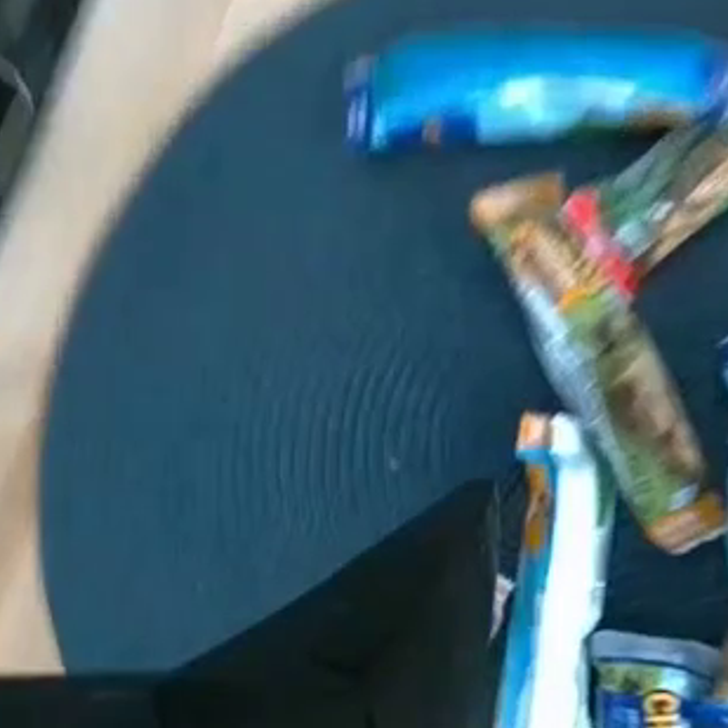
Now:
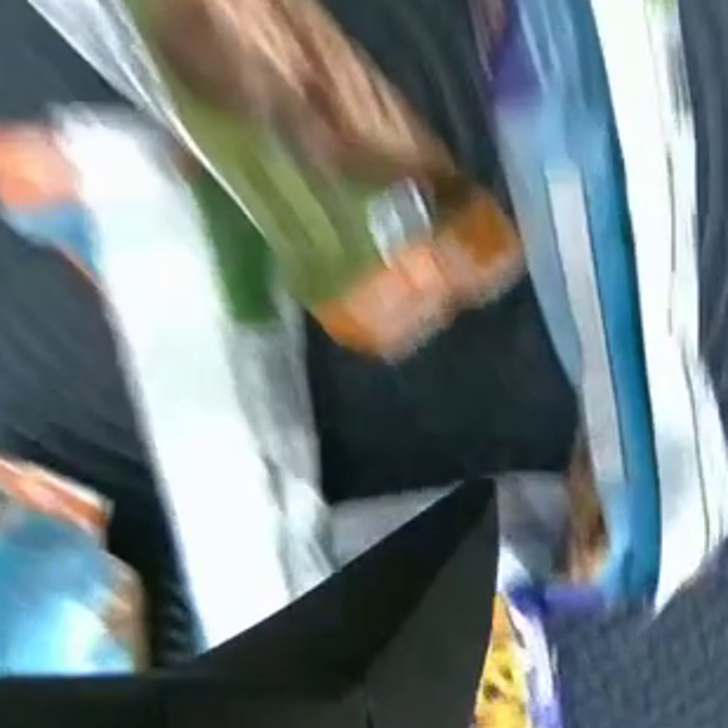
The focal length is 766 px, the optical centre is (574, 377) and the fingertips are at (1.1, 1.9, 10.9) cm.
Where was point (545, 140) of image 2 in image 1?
out of view
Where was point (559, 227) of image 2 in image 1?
out of view
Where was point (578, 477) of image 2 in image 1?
out of view
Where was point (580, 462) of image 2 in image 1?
out of view
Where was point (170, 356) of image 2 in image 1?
[572, 532]
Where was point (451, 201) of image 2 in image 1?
[700, 493]
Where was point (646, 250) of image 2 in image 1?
out of view
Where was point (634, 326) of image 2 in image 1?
out of view
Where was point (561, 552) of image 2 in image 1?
[711, 686]
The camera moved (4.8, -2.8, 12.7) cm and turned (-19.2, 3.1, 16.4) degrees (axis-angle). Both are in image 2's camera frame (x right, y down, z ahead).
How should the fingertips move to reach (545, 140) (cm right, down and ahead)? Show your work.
Match in image 1: out of view, so can't triangulate
Depth by eye ≈ 10.6 cm
Right of the camera = (x − centre x) × depth / focal length = (545 − 574) × 10.6 / 766 = -0.4 cm
Down from the camera = (y − centre y) × depth / focal length = (140 − 377) × 10.6 / 766 = -3.3 cm
Offset = (right, down, depth) − fingertips = (-0.4, -3.3, 10.6) − (1.1, 1.9, 10.9) = (-1.5, -5.2, -0.3) cm
Would the fingertips close on that exact spot? no
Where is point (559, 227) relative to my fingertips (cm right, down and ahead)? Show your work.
Match in image 1: out of view, so can't triangulate
Depth by eye ≈ 11.0 cm
Right of the camera = (x − centre x) × depth / focal length = (559 − 574) × 11.0 / 766 = -0.2 cm
Down from the camera = (y − centre y) × depth / focal length = (227 − 377) × 11.0 / 766 = -2.2 cm
Offset = (right, down, depth) − fingertips = (-0.2, -2.2, 11.0) − (1.1, 1.9, 10.9) = (-1.3, -4.1, 0.1) cm
Would the fingertips close on that exact spot? no
